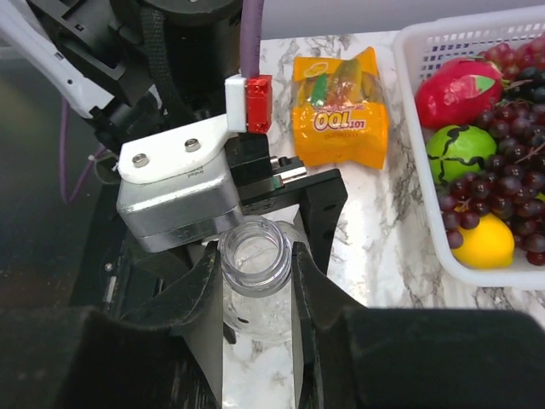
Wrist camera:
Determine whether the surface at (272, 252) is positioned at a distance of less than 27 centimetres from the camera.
yes

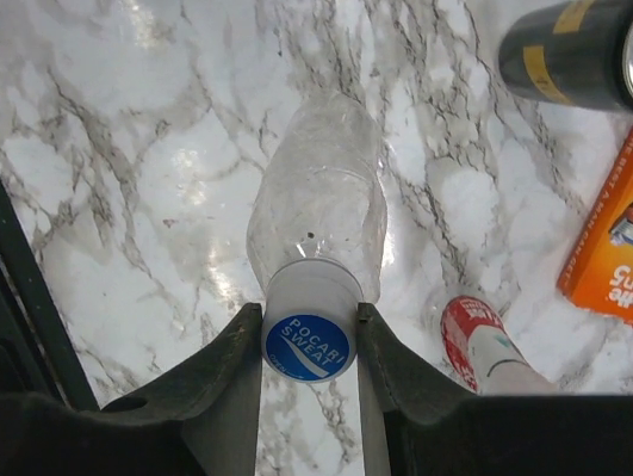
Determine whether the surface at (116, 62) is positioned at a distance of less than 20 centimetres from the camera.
no

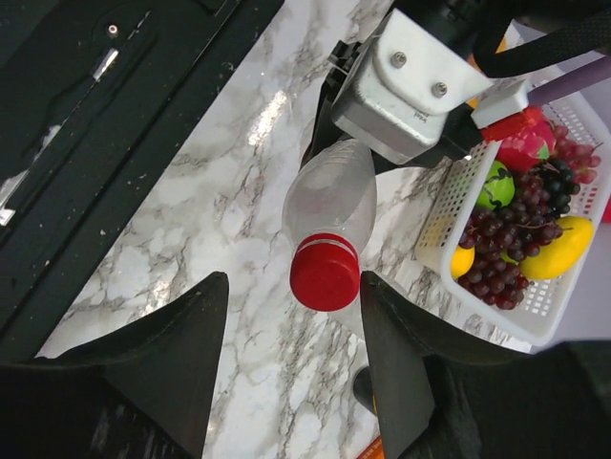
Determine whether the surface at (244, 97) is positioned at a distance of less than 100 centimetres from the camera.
yes

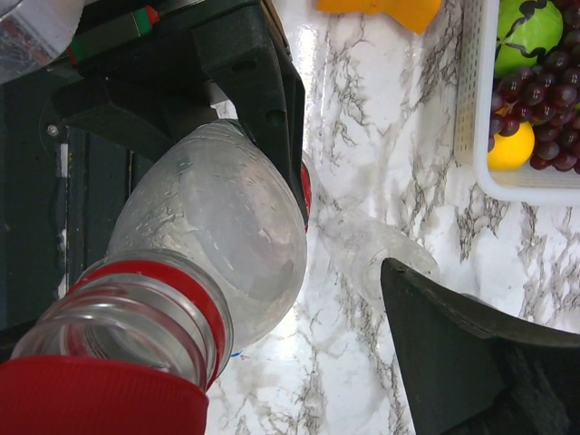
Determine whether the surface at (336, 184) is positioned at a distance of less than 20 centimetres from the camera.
no

